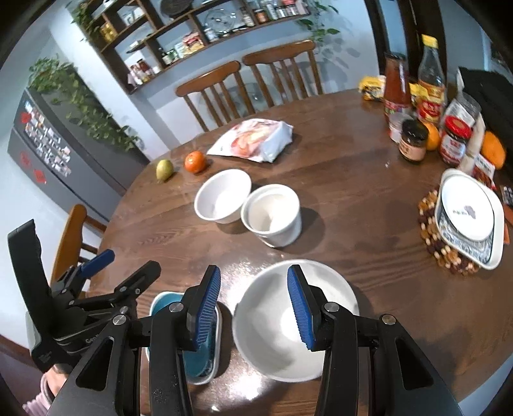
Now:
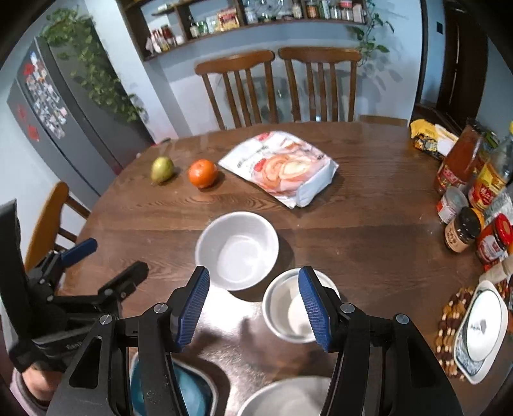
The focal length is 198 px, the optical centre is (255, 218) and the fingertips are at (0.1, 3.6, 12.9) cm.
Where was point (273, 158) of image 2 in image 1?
[243, 135]
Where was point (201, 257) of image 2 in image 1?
[199, 209]
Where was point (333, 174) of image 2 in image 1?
[290, 133]
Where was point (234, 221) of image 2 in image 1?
[220, 180]
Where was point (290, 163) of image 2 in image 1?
[255, 133]
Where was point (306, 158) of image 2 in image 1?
[266, 127]
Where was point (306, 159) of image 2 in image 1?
[266, 127]
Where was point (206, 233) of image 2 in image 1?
[200, 192]
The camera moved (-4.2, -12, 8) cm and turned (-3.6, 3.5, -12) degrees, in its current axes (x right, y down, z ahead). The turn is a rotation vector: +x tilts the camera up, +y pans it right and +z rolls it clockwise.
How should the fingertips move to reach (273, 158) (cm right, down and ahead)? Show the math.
In image 1: (243, 135)
Lens distortion: too large to triangulate
Depth ~ 34.2 cm
Right of the camera ~ 3.2 cm
Down from the camera ~ -10.7 cm
Offset = (right, down, depth) - fingertips = (3.2, -10.7, 34.2) - (0.1, 3.6, 12.9) = (3.1, -14.3, 21.3) cm
Between the fingers? no
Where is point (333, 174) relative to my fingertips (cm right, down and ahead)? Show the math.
In image 1: (290, 133)
Lens distortion: too large to triangulate
Depth ~ 32.4 cm
Right of the camera ~ 13.8 cm
Down from the camera ~ -7.8 cm
Offset = (right, down, depth) - fingertips = (13.8, -7.8, 32.4) - (0.1, 3.6, 12.9) = (13.7, -11.4, 19.5) cm
Between the fingers? no
